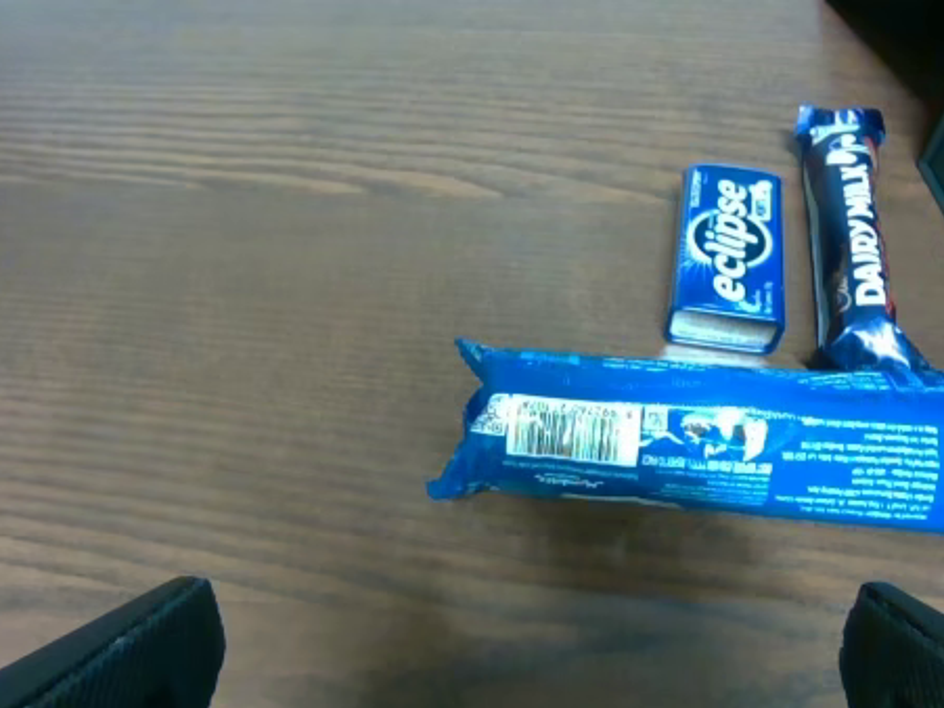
- Suppose someone pokes the long blue biscuit bar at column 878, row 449 so it slides left in the picture; does it go away from the centre or toward the centre of the frame?
- Toward the centre.
- If the camera pans steadily, which direction, right or left, keeps the long blue biscuit bar in view the longest?
- Right.
- Which direction of camera yaw, left or right, would take the small blue mint box at column 727, row 296 farther from the middle of the image?
- Left.
- With sorted(objs, key=lambda o: o.x), would the small blue mint box at column 727, row 296 appear after or before a detection at the image's centre column?
- After.
